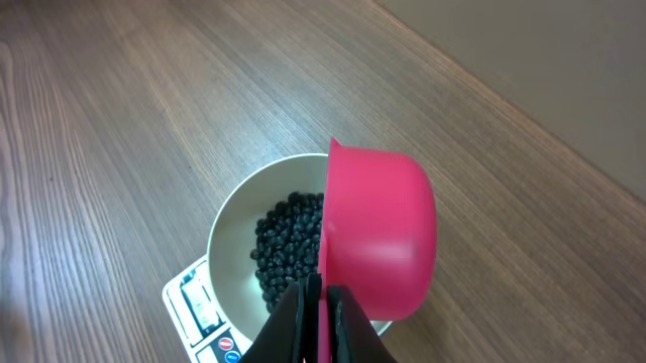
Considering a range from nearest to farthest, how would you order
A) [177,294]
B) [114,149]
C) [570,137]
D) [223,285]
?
[223,285], [177,294], [570,137], [114,149]

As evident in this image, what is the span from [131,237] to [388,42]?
44.1 centimetres

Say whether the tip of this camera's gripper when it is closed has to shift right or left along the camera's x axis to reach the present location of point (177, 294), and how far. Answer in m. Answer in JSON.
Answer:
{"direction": "left", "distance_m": 0.148}

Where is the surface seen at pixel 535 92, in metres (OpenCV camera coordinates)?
(0.259, -0.106, 0.389)

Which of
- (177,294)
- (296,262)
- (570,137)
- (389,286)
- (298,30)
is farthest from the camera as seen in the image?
(298,30)

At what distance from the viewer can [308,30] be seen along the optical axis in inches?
20.41

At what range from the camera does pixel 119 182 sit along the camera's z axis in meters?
0.430

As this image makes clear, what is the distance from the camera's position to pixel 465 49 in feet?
1.430

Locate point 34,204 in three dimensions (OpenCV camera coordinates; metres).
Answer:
(-0.376, 0.031, 0.428)

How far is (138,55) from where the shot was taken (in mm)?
532

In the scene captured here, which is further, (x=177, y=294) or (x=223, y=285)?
(x=177, y=294)

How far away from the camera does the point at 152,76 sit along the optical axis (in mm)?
509

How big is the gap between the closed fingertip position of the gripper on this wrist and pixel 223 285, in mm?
196

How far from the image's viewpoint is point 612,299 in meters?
0.314

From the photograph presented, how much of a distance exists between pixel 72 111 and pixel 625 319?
73.1 cm

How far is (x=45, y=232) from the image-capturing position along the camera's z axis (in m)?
0.409

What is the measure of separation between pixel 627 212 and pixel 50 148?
2.398 feet

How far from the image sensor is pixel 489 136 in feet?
1.327

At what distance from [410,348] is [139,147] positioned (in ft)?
1.371

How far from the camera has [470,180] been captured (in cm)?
38.1

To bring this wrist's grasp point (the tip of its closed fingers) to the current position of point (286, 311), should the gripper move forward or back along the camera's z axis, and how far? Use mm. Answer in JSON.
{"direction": "back", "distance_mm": 20}

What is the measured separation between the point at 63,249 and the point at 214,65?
1.060ft

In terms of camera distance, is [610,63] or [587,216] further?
[587,216]

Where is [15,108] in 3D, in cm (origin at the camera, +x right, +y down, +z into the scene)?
(-47.8, -11.4, 51.0)

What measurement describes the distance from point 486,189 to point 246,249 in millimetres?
274

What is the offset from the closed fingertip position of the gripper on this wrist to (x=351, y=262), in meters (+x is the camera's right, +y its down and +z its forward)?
(0.013, -0.003, 0.032)

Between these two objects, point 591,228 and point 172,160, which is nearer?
point 591,228
